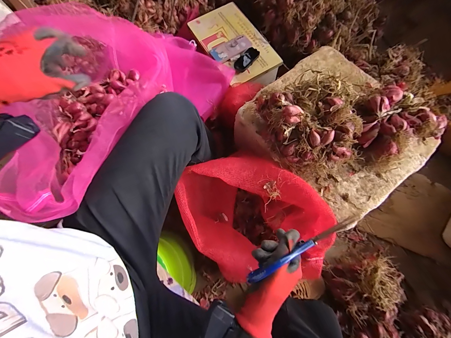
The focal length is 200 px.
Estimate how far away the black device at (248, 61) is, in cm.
78.3
